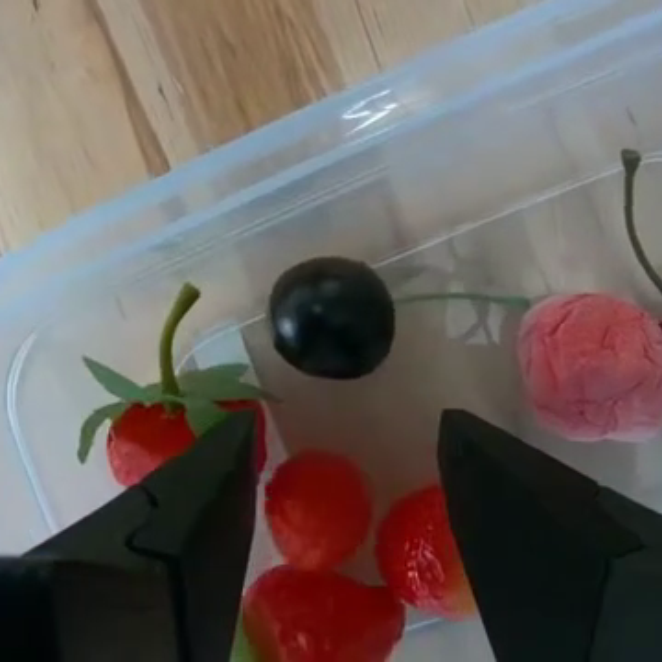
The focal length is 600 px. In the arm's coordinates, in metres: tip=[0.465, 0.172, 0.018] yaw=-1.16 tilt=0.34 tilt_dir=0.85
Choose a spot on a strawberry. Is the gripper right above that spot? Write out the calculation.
Strawberry: at (315, 490)
Going straight down, the gripper lands at: (368, 414)
Error right in the image ≈ -0.010 m
Error up in the image ≈ -0.013 m
Image right, in the arm's axes = (cos(yaw), sin(yaw)) = (cos(-1.16), sin(-1.16)) = (0.399, -0.917)
Image up, in the arm's axes = (-sin(yaw), cos(yaw)) = (0.917, 0.399)
Move = error right × image right + error up × image up = -0.010 × (0.399, -0.917) + (-0.013) × (0.917, 0.399) = (-0.016, 0.004) m
Goal = tip + move = (0.465, 0.172) + (-0.016, 0.004) = (0.449, 0.176) m
Length of the move = √((-0.016)² + 0.004²) = 0.016 m
Lined up (within 0.02 m)? 0.016 < 0.02, so yes
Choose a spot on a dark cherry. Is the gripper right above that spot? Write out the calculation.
Dark cherry: at (331, 309)
Going straight down, the gripper lands at: (368, 414)
Error right in the image ≈ -0.007 m
Error up in the image ≈ 0.025 m
Image right, in the arm's axes = (cos(yaw), sin(yaw)) = (cos(-1.16), sin(-1.16)) = (0.399, -0.917)
Image up, in the arm's axes = (-sin(yaw), cos(yaw)) = (0.917, 0.399)
Move = error right × image right + error up × image up = -0.007 × (0.399, -0.917) + 0.025 × (0.917, 0.399) = (0.020, 0.016) m
Goal = tip + move = (0.465, 0.172) + (0.020, 0.016) = (0.485, 0.188) m
Length of the move = √(0.020² + 0.016²) = 0.026 m
Lined up (within 0.02 m)? 0.026 ≥ 0.02, so no
